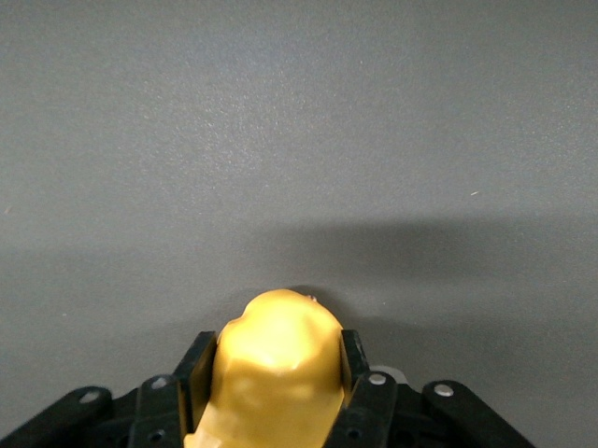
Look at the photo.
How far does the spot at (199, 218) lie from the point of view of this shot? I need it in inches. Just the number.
7
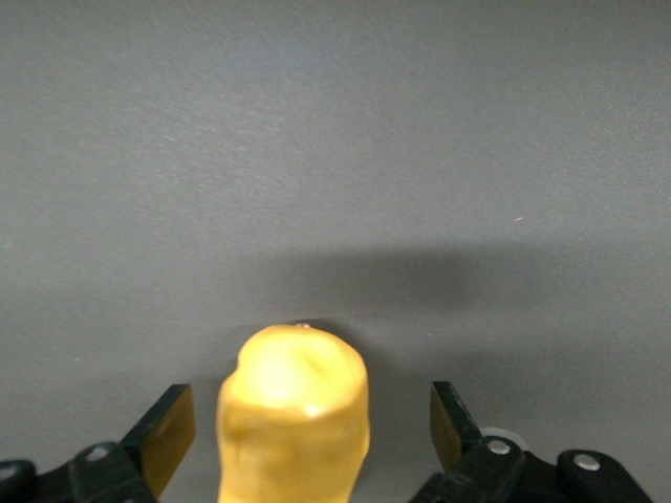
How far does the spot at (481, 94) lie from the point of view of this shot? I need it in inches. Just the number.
7
